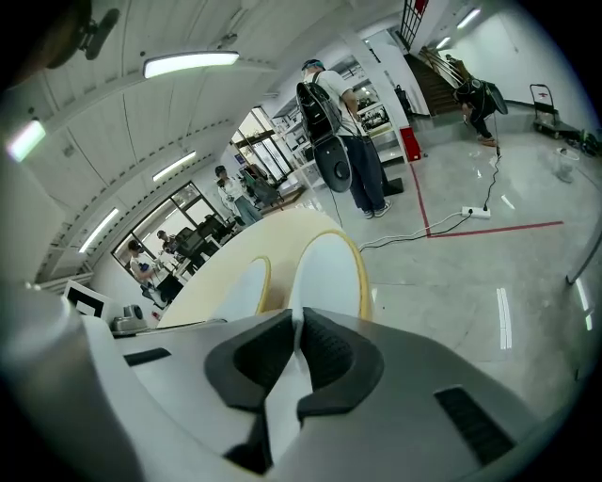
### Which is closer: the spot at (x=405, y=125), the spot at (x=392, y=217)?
spot at (x=392, y=217)

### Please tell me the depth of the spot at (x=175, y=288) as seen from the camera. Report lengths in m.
2.10

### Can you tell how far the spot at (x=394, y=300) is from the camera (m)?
0.73

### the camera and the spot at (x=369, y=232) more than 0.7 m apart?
yep

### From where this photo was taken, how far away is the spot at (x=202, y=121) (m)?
2.42

